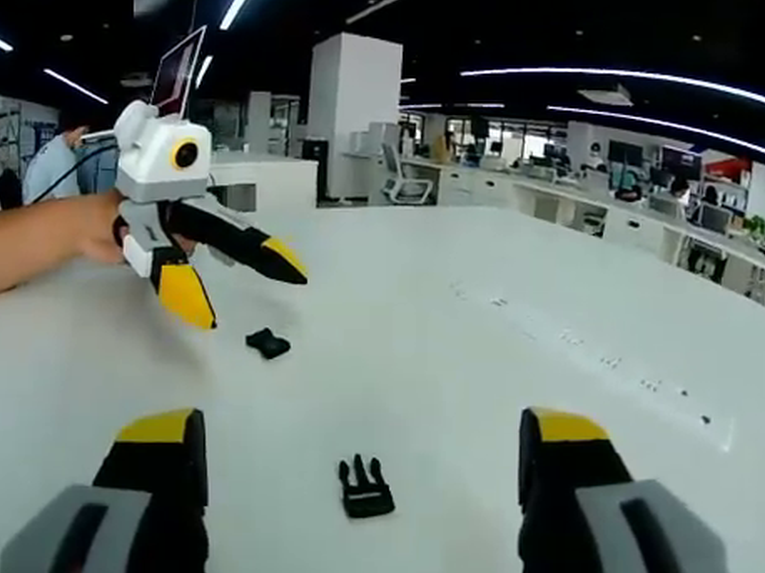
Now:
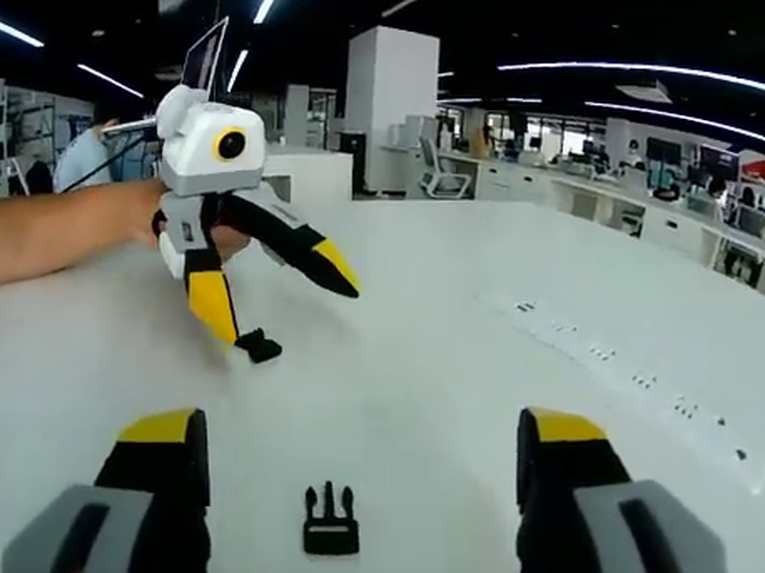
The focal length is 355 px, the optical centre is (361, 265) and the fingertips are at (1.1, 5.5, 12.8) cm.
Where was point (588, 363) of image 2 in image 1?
[559, 348]
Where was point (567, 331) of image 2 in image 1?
[538, 322]
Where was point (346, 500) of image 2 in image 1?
[374, 469]
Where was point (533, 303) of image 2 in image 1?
[505, 298]
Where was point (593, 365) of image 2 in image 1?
[564, 349]
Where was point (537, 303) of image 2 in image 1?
[508, 298]
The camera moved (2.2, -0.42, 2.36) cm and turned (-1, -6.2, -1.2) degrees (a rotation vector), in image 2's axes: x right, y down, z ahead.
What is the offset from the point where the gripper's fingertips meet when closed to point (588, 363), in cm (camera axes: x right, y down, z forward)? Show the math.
In image 1: (559, 348)
Lens distortion: too large to triangulate
Estimated depth ≈ 23.1 cm
Right of the camera ≈ 18.0 cm
Down from the camera ≈ 7.7 cm
Offset = (right, down, depth) − fingertips = (18.0, 7.7, 23.1) − (1.1, 5.5, 12.8) = (16.9, 2.2, 10.3) cm
Would closing now pinch that exact spot? no
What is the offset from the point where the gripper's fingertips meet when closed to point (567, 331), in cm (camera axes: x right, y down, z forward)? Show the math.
In image 1: (538, 322)
Lens distortion: too large to triangulate
Estimated depth ≈ 27.2 cm
Right of the camera ≈ 18.2 cm
Down from the camera ≈ 5.8 cm
Offset = (right, down, depth) − fingertips = (18.2, 5.8, 27.2) − (1.1, 5.5, 12.8) = (17.1, 0.3, 14.4) cm
Would closing now pinch that exact spot? no
